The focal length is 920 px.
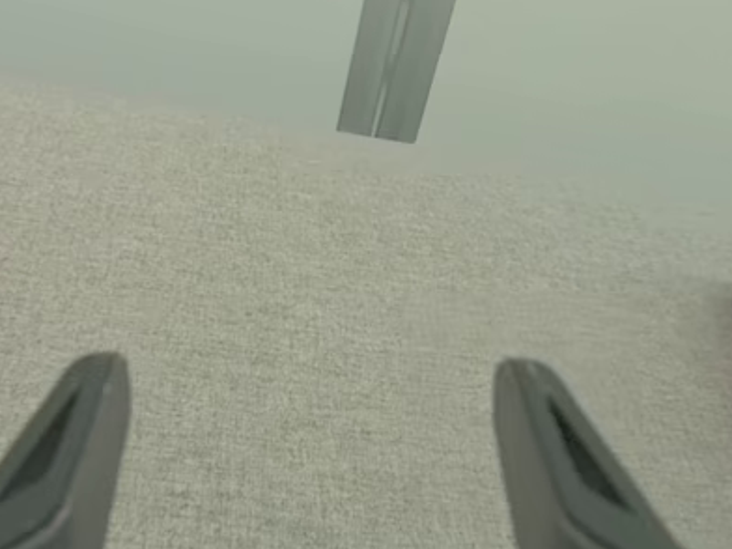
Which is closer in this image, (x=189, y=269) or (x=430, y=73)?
(x=189, y=269)

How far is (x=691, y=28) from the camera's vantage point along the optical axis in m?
0.826

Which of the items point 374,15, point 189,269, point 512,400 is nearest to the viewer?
point 512,400

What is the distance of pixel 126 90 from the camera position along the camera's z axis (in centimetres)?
79.2

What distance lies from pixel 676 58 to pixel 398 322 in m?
0.614

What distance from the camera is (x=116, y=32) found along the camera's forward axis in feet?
2.516

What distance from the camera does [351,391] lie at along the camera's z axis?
0.283m

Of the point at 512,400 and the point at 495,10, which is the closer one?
the point at 512,400

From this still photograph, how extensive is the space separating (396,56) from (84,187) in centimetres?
50.0

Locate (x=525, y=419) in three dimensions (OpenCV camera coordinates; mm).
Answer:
(16, 15, 95)

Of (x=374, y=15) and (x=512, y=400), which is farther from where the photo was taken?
(x=374, y=15)

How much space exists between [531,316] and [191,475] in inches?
6.11

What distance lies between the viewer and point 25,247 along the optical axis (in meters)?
0.310

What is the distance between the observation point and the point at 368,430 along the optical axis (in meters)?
0.270

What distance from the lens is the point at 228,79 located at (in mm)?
800

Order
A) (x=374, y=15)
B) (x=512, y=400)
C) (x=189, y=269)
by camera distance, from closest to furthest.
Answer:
(x=512, y=400) < (x=189, y=269) < (x=374, y=15)

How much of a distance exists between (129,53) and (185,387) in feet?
1.895

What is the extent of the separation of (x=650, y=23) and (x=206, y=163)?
0.544 m

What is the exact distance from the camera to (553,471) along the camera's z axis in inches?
3.44

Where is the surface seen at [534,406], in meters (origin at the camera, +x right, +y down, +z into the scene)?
(0.018, 0.014, 0.097)

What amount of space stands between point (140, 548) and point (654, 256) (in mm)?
284

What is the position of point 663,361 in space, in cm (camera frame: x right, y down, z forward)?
(10.7, 3.2, 33.7)

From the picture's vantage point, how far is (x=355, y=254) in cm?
35.6
